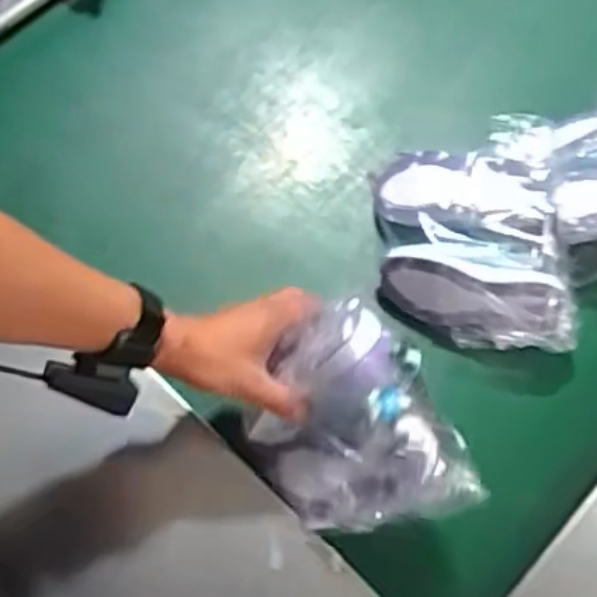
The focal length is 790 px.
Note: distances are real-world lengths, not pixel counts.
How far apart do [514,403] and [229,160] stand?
0.390 metres

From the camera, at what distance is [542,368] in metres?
0.771

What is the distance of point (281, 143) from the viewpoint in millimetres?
859

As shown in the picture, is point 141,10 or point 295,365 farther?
point 141,10

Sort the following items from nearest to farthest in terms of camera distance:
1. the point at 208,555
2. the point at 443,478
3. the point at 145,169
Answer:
1. the point at 443,478
2. the point at 208,555
3. the point at 145,169

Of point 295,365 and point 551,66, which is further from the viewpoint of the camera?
point 551,66

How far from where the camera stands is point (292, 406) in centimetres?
64.0

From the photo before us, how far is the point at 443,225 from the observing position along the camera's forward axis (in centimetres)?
75.2

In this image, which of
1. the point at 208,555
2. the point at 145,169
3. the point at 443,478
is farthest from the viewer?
the point at 145,169

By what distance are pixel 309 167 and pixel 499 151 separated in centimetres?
20.5

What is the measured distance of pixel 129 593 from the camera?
2.215ft

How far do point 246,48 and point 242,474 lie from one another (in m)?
0.484

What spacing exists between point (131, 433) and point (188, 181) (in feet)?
0.916

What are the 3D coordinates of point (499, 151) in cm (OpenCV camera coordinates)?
(19.4, -14.3, 75.5)

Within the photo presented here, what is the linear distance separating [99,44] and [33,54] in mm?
74

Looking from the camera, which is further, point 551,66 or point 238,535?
point 551,66

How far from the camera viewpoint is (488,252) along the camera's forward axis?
0.738 meters

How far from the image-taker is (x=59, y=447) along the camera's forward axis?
0.700 m

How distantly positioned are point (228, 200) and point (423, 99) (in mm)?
251

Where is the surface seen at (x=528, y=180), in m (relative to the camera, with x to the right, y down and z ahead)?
(0.218, -0.112, 0.741)

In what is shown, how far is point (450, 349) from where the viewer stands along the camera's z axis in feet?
2.592

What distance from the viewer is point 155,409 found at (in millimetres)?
726

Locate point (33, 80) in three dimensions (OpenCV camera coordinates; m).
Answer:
(-0.293, -0.241, 0.861)
